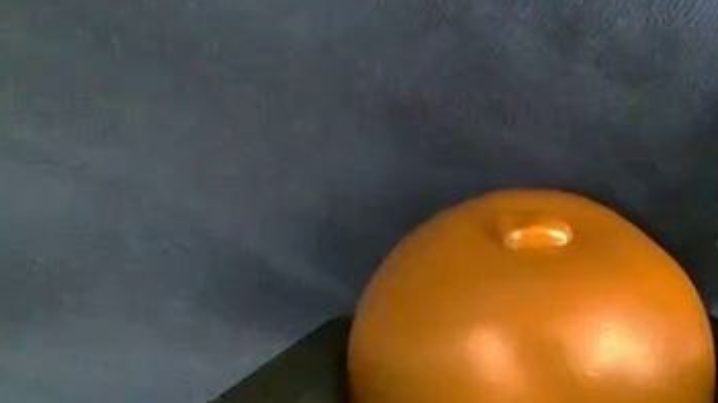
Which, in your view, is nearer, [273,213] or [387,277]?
[387,277]

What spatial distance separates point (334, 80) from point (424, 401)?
0.147 feet

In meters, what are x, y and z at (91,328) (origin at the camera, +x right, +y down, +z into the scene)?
(-0.049, 0.024, 0.132)

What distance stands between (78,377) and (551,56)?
11.7 centimetres

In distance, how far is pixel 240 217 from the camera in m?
0.111

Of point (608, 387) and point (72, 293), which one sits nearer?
point (608, 387)

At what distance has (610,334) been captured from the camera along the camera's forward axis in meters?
0.068

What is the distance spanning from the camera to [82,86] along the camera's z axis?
0.110m

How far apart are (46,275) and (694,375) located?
0.111m

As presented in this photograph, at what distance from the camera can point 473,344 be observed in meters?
0.070

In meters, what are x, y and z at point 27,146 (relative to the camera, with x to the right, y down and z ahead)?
(-0.054, -0.009, 0.121)

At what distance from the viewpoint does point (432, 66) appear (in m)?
0.087

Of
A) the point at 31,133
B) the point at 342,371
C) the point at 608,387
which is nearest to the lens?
the point at 608,387

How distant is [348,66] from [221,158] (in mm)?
27

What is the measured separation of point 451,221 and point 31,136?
0.076 m

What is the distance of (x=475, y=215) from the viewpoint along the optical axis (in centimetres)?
8.0

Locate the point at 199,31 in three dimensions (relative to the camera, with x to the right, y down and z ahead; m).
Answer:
(-0.021, -0.023, 0.096)

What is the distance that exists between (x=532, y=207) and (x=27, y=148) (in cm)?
8.7

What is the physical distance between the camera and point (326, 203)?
105mm

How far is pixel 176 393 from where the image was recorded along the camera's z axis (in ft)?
0.455

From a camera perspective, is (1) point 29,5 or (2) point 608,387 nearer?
(2) point 608,387

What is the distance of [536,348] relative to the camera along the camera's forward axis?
68mm

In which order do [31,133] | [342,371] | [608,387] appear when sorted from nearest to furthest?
1. [608,387]
2. [342,371]
3. [31,133]
